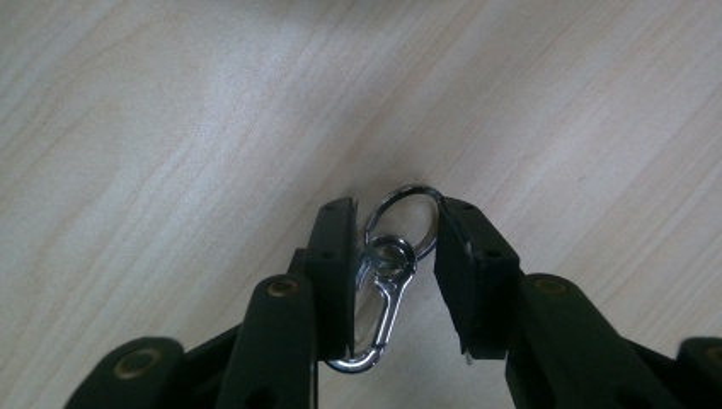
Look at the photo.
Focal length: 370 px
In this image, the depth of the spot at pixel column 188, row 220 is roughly 11.1 cm.
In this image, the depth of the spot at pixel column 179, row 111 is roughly 10.5 cm.
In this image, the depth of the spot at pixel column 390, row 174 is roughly 11.8 cm.
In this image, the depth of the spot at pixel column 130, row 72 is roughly 10.1 cm.
